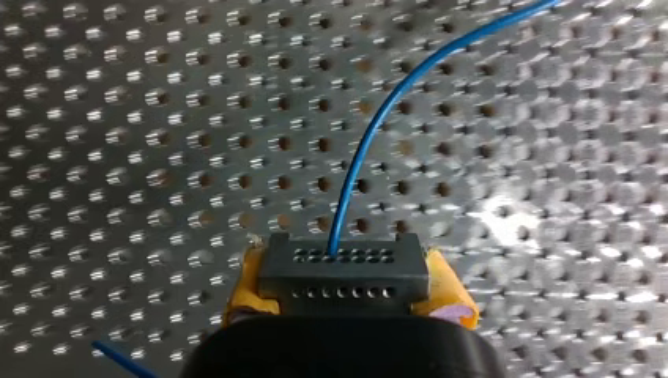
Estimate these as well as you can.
depth of pixel (330, 153) (millimeters)	234
distance from pixel (509, 156) to pixel (76, 251) (millimeters)	221
distance between pixel (330, 153) and pixel (29, 326) (millimeters)	176
point-to-point distance pixel (35, 112)–pixel (62, 279) (millimeters)	84
camera range to pixel (509, 156) (millimeters)	234
camera range to pixel (29, 326) (millimeters)	241
